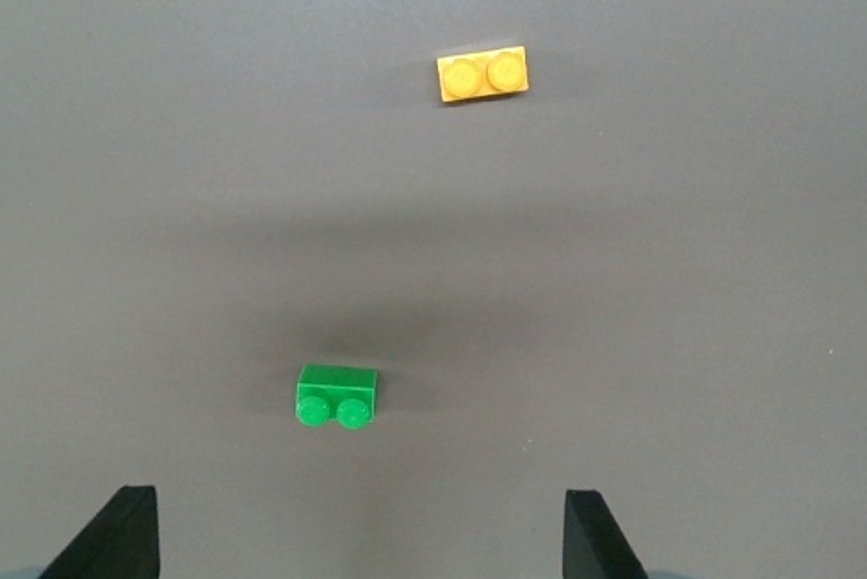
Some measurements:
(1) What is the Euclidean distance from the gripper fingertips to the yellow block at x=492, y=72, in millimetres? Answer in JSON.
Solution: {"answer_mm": 377}
